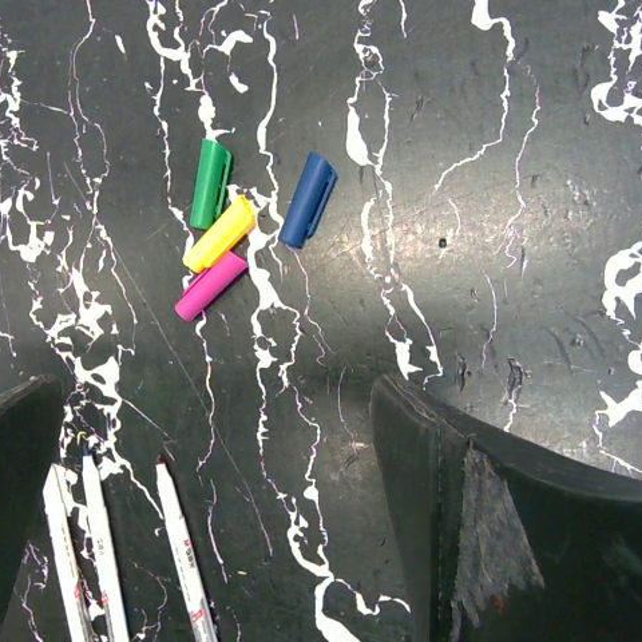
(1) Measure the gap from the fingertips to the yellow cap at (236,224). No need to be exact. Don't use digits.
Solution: five inches
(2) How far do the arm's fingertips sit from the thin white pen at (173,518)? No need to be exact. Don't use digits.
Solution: six inches
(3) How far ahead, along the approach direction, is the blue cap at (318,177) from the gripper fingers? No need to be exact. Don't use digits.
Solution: five inches
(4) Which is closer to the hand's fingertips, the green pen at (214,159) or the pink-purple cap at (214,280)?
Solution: the pink-purple cap
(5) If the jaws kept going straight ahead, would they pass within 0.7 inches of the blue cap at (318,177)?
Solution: nope
